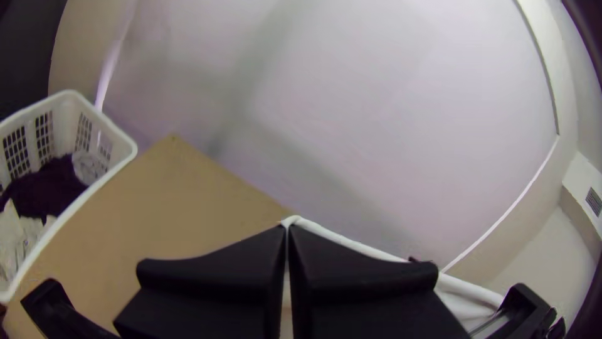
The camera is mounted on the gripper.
So is the spot at column 402, row 34 further from the camera than 20cm, would you say?
Options: Yes | No
Yes

Of the spot at column 371, row 315 and the spot at column 375, row 158, which has the smaller depth?
Options: the spot at column 375, row 158 | the spot at column 371, row 315
the spot at column 371, row 315

How far into the scene is the spot at column 443, row 102, counting from the camera?
Options: 12.9cm | 6.3cm | 53.3cm | 26.2cm
53.3cm

How far is the spot at column 165, row 65 away from the spot at column 375, row 158?
Options: 75.0cm | 41.3cm
75.0cm

